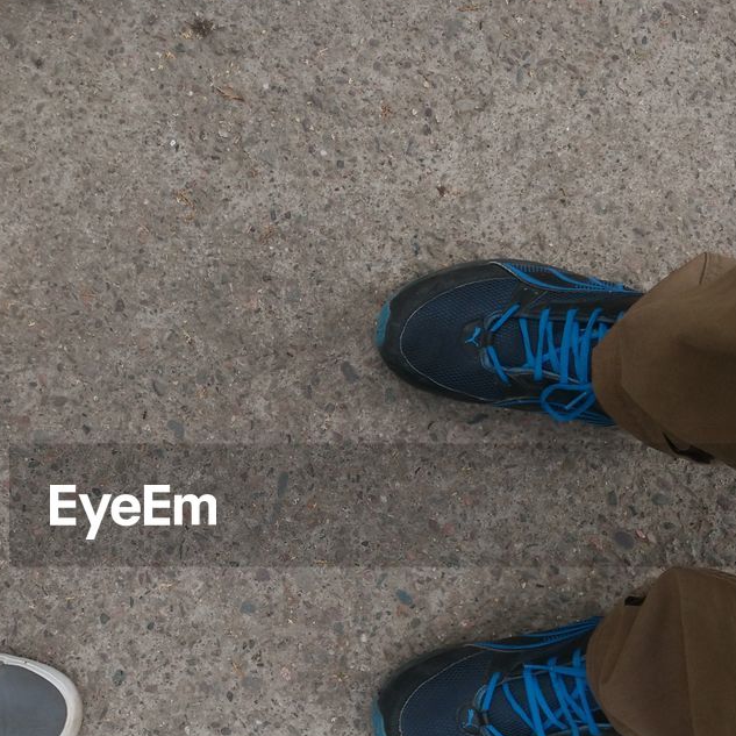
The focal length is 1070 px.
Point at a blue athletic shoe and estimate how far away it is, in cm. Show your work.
Pixel: (502, 335)
Opposite edges: (377, 329), (604, 335)
Apparent size = √((604 - 377)² + (335 - 329)²) = 227 px
True size ≈ 17.3 cm
Distance = focal length × true size / apparent size = 1070 × 17.3 / 227 = 81.5 cm
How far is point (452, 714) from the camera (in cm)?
80.2
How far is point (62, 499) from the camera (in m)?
0.83
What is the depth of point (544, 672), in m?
0.81
